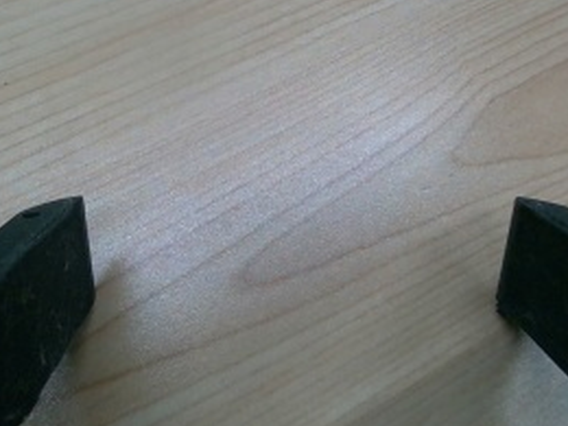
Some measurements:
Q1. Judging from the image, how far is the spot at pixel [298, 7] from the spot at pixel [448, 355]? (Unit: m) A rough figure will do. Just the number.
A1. 0.10

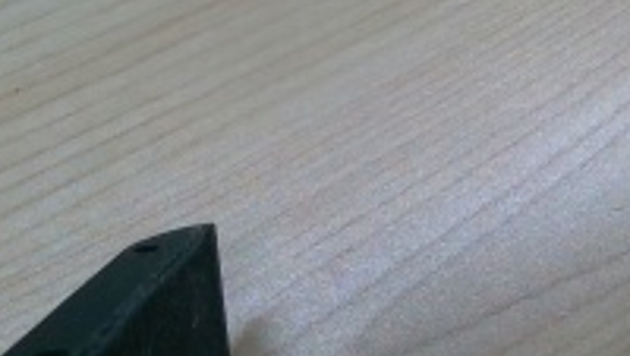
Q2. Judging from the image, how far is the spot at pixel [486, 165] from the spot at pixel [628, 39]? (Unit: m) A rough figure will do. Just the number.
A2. 0.04

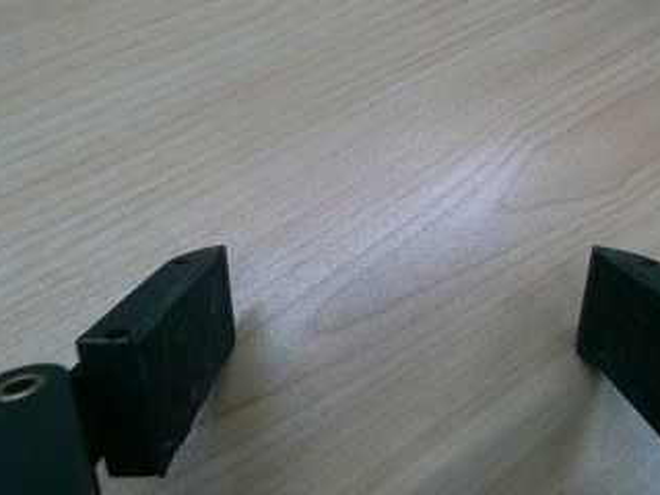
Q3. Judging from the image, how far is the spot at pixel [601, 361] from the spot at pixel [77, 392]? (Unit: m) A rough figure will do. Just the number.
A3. 0.10

